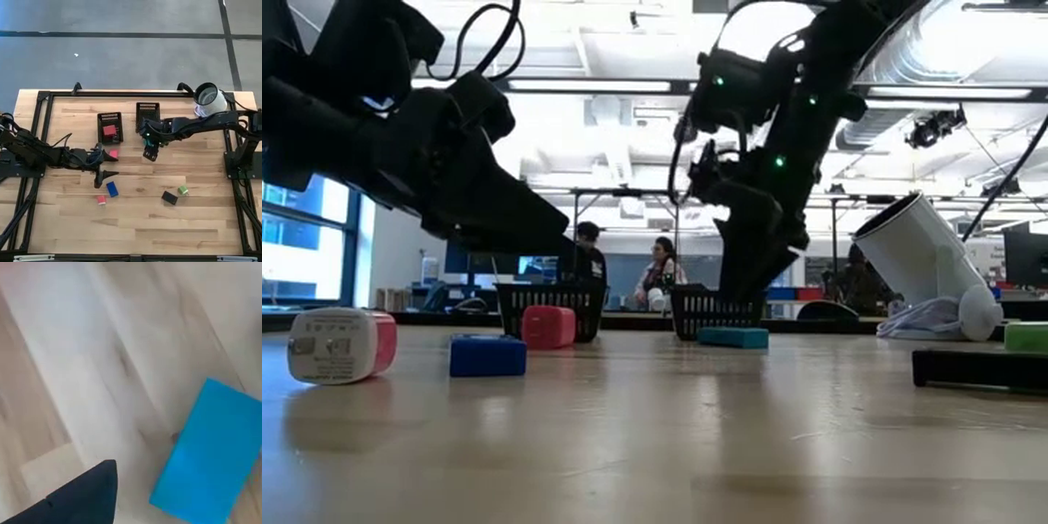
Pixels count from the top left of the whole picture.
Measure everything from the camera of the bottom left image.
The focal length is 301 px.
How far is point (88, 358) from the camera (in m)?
0.152
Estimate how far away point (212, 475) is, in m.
0.133
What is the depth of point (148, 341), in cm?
15.2
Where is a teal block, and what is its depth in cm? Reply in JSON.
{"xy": [213, 456], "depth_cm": 13.3}
